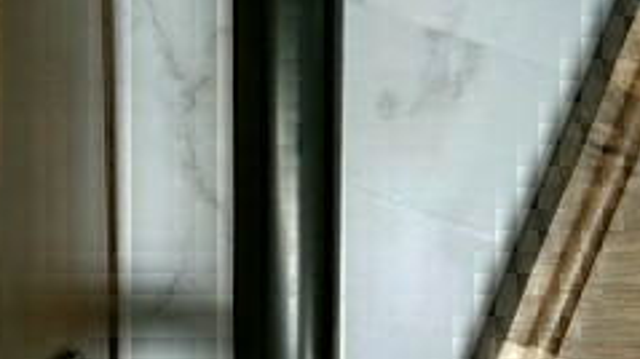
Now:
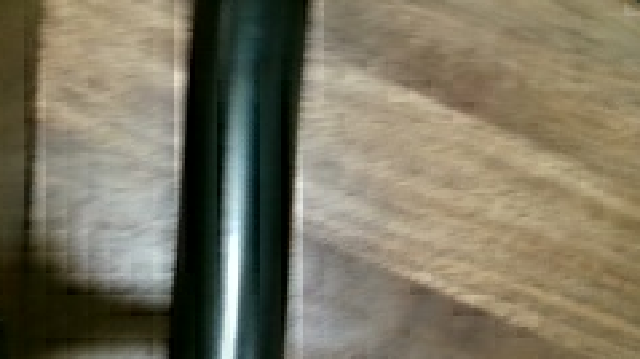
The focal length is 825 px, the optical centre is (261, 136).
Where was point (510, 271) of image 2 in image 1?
out of view
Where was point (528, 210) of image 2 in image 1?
out of view
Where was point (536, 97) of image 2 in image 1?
out of view
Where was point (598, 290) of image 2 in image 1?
out of view
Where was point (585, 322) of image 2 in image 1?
out of view
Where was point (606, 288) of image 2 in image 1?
out of view
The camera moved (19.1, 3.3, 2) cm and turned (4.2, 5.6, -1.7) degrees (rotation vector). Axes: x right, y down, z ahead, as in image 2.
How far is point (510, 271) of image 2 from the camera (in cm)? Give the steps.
In image 1: out of view, so can't triangulate
Depth by eye ≈ 21.5 cm
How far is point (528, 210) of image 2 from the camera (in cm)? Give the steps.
In image 1: out of view, so can't triangulate
Depth by eye ≈ 21.5 cm
